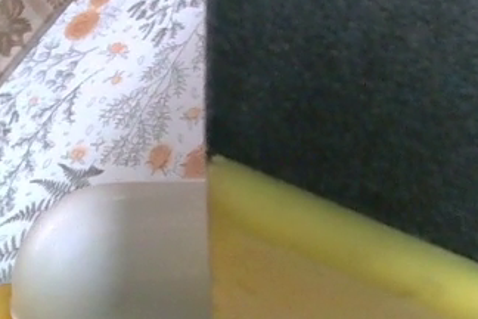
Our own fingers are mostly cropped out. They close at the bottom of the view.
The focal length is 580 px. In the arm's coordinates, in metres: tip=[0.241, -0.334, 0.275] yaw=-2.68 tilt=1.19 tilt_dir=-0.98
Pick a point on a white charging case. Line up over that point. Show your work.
White charging case: at (111, 304)
Going straight down, the gripper lands at: (269, 305)
Error right in the picture: about -0.010 m
Error up in the picture: about -0.009 m
Picture right, in the arm's axes = (cos(yaw), sin(yaw)) = (cos(-2.68), sin(-2.68)) = (-0.895, -0.445)
Picture up, in the arm's axes = (-sin(yaw), cos(yaw)) = (0.445, -0.895)
Move = error right * picture right + error up * picture up = -0.010 * (-0.895, -0.445) + (-0.009) * (0.445, -0.895) = (0.005, 0.013) m
Goal = tip + move = (0.241, -0.334) + (0.005, 0.013) = (0.246, -0.321) m
Distance to move = sqrt(0.005^2 + 0.013^2) = 0.014 m
Lined up before moving (within 0.02 m)? 0.014 < 0.02, so yes
